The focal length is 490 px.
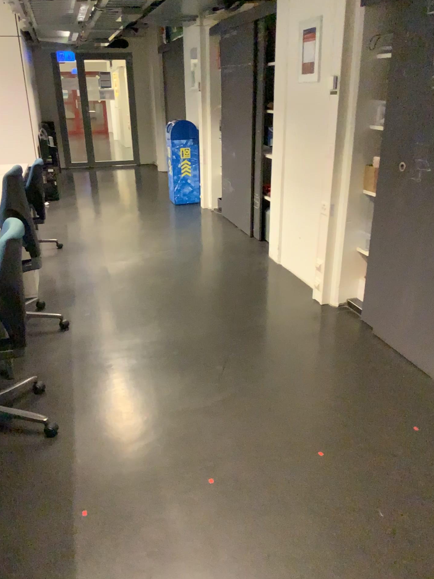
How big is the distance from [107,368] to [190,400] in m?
0.57

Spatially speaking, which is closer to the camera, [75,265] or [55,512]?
[55,512]

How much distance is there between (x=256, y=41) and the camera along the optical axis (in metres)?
4.38

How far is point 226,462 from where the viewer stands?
2.07m

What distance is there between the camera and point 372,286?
10.0ft

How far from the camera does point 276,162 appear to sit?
4056 mm

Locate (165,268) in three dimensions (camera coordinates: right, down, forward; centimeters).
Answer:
(-45, -19, 426)

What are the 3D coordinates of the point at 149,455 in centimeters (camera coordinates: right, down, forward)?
(-29, 72, 211)

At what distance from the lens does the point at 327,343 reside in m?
3.01

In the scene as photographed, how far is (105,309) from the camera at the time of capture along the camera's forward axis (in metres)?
3.49

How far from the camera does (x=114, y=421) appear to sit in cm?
233

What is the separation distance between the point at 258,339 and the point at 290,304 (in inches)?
22.9

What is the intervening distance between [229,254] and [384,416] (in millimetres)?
2567

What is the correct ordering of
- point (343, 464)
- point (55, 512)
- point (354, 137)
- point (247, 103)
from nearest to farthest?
point (55, 512) < point (343, 464) < point (354, 137) < point (247, 103)

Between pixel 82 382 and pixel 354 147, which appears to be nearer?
pixel 82 382

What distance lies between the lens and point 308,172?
3.66 meters

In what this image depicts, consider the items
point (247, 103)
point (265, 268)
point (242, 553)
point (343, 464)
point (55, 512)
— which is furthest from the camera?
point (247, 103)

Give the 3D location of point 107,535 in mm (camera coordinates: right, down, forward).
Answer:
(-386, 871, 1733)

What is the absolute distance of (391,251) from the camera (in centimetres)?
287

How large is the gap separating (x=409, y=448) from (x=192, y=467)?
3.09 ft

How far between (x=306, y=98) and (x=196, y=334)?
1882 millimetres

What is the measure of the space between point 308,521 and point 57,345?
186cm

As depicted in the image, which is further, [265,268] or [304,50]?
[265,268]
